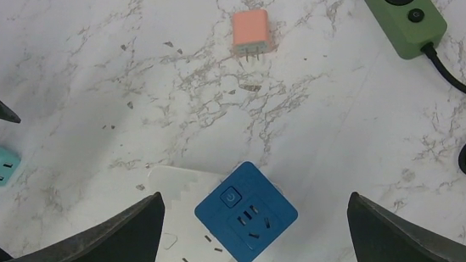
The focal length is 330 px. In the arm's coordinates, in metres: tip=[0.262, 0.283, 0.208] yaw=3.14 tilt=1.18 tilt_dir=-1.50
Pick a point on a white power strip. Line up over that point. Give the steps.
White power strip: at (191, 257)
Spot straight below the gripper: (279, 227)
Gap right in the picture ≈ -0.089 m
Gap up in the picture ≈ -0.020 m
Picture right, in the arm's axes = (cos(yaw), sin(yaw)) = (cos(3.14), sin(3.14)) = (-1.000, 0.002)
Picture up, in the arm's axes = (-sin(yaw), cos(yaw)) = (-0.002, -1.000)
Move = gap right · picture right + gap up · picture up = -0.089 · (-1.000, 0.002) + (-0.020) · (-0.002, -1.000) = (0.089, 0.020) m
Goal = tip + move = (0.262, 0.283) + (0.089, 0.020) = (0.351, 0.303) m
Distance to move = √(0.089² + 0.020²) = 0.091 m
Already lined up (within 0.02 m)? 0.091 ≥ 0.02, so no
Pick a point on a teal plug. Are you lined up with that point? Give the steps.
Teal plug: at (4, 162)
Spot straight below the gripper: (279, 227)
Gap right in the picture ≈ -0.332 m
Gap up in the picture ≈ 0.089 m
Picture right, in the arm's axes = (cos(yaw), sin(yaw)) = (cos(3.14), sin(3.14)) = (-1.000, 0.002)
Picture up, in the arm's axes = (-sin(yaw), cos(yaw)) = (-0.002, -1.000)
Move = gap right · picture right + gap up · picture up = -0.332 · (-1.000, 0.002) + 0.089 · (-0.002, -1.000) = (0.332, -0.090) m
Goal = tip + move = (0.262, 0.283) + (0.332, -0.090) = (0.594, 0.193) m
Distance to move = √(0.332² + (-0.090)²) = 0.344 m
Lined up (within 0.02 m)? 0.344 ≥ 0.02, so no
